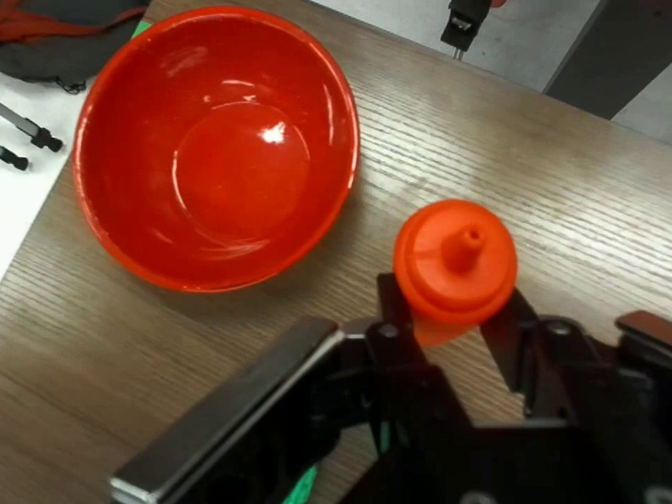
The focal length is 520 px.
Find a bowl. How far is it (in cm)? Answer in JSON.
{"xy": [218, 138], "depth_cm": 33.7}
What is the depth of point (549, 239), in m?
0.323
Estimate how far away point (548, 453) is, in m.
0.089
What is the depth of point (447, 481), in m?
0.072
